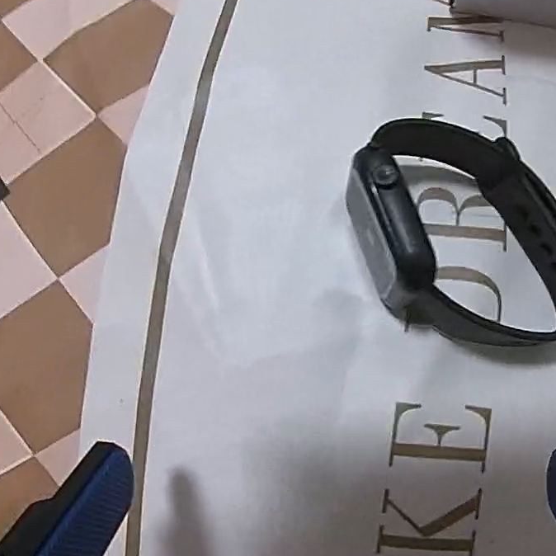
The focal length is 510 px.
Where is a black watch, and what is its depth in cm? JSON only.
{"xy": [390, 231], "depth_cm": 11.6}
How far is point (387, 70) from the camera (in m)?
0.16
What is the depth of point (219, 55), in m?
0.16
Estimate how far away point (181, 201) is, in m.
0.15
